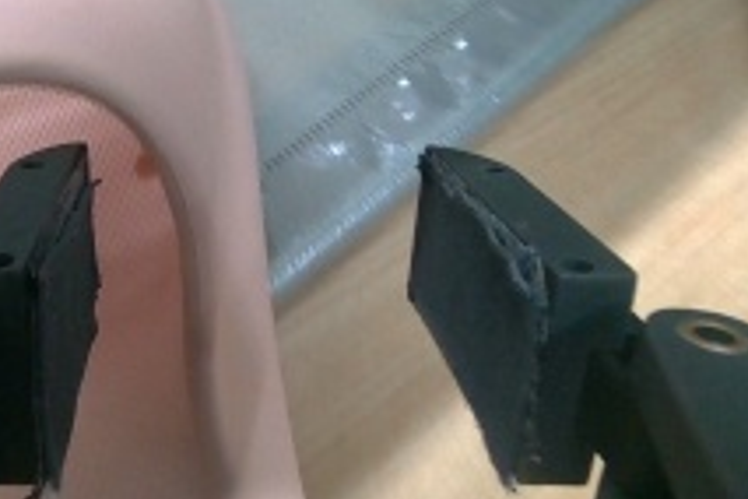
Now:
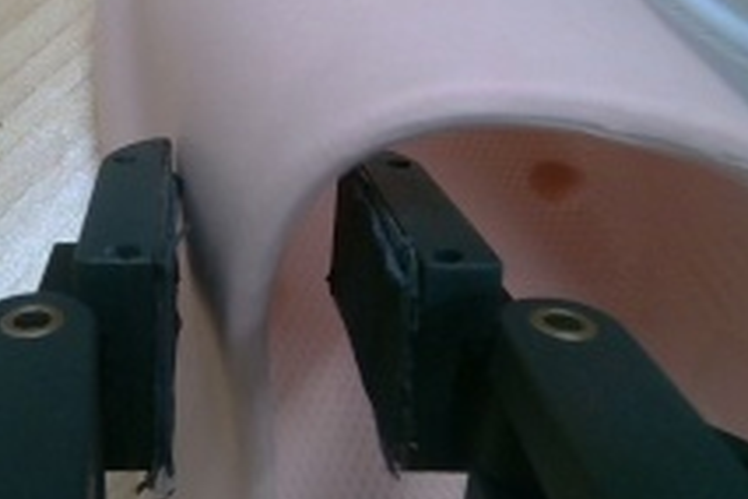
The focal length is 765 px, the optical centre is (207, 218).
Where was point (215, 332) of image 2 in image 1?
on the gripper
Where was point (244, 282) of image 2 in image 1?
moved
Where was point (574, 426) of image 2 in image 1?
on the gripper
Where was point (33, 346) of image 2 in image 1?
on the gripper
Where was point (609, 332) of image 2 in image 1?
on the gripper
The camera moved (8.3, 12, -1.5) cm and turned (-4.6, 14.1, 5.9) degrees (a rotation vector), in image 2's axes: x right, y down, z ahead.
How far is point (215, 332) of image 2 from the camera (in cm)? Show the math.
Match in image 1: it moves with the camera, so can't triangulate
Depth ≈ 8.5 cm
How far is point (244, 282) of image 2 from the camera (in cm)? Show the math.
Match in image 1: it moved, so can't triangulate
Depth ≈ 8.0 cm
